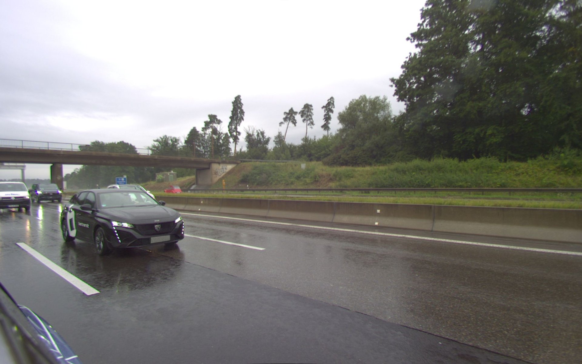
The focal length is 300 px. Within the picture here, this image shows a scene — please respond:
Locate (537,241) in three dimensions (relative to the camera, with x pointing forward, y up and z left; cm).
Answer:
(741, -144, -616)

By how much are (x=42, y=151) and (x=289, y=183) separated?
33859mm

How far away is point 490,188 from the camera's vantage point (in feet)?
96.7

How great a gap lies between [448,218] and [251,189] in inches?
1791

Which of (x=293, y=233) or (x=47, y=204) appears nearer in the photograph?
(x=293, y=233)

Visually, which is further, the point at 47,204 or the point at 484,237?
the point at 47,204

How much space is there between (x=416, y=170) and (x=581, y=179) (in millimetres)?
13951

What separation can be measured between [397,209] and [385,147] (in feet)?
138

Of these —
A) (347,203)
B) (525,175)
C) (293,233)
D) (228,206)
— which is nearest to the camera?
(347,203)

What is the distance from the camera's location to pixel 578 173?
26.5 metres

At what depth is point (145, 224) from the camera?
708 cm

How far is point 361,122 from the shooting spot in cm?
5327

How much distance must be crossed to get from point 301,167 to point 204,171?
2165 cm

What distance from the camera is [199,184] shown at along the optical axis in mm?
62346

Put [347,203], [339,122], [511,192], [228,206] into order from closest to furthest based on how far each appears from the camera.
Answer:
[347,203] < [228,206] < [511,192] < [339,122]

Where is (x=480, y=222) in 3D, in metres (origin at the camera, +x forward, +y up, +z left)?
(8.36, -1.11, -5.36)

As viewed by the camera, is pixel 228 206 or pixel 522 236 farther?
pixel 228 206

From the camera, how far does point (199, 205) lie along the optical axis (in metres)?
17.4

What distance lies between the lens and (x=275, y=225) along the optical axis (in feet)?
36.6

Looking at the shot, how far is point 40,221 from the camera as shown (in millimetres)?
14060

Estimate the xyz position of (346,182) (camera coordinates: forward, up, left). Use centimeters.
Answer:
(4120, -21, -815)

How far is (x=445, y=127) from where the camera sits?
40.0m

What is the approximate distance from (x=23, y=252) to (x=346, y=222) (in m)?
9.21
